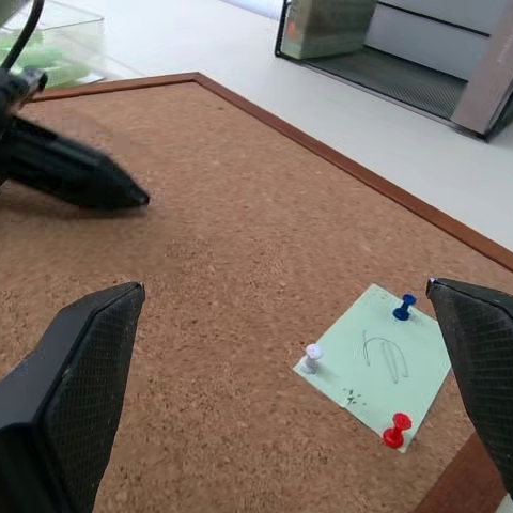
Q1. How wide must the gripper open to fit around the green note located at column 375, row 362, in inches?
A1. 2 inches.

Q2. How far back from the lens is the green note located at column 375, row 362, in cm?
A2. 17 centimeters.

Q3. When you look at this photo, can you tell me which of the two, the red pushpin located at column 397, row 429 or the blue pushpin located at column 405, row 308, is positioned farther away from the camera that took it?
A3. The blue pushpin.

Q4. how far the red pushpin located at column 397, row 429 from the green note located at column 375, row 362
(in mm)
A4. 32 millimeters.

